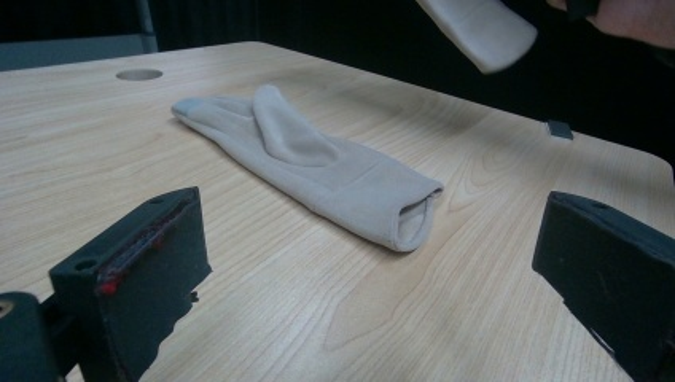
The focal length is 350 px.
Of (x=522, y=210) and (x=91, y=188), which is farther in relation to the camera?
(x=522, y=210)

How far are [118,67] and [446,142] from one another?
0.404 m

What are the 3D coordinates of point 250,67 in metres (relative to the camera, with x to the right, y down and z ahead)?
(-0.119, -0.170, 0.472)

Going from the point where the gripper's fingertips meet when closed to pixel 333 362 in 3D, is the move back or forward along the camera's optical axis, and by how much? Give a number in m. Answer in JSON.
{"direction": "forward", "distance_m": 0.022}

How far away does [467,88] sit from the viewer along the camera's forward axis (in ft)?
1.629

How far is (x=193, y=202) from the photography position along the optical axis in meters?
0.081

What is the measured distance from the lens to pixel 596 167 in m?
0.302

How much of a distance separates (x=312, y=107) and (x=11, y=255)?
0.268 meters

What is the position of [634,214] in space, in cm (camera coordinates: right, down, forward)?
(21.3, 1.6, 24.6)

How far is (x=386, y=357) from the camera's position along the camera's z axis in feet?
0.456

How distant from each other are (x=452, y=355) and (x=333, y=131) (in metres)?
0.222

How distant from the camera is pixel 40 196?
204mm

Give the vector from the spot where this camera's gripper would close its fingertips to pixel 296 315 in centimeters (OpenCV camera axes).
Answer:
(-2.8, 4.7, 3.8)

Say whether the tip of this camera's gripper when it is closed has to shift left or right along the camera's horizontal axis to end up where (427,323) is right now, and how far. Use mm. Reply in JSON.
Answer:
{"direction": "right", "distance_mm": 31}

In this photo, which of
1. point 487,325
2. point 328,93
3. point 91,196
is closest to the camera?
point 487,325

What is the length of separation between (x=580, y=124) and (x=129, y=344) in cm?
49.7

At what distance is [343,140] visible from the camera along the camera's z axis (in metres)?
0.292

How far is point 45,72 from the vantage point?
1.278 ft

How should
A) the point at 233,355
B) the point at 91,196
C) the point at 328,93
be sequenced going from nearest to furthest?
the point at 233,355
the point at 91,196
the point at 328,93

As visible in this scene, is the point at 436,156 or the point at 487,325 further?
the point at 436,156

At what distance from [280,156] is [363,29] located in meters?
0.427

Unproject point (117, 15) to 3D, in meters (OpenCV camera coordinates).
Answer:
(-0.784, -0.626, 1.216)

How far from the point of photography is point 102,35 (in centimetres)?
125.6

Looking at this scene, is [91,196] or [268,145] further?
[268,145]

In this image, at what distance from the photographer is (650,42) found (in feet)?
0.793

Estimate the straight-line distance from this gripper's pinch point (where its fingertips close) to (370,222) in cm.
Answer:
9.9

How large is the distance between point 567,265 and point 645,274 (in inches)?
0.74
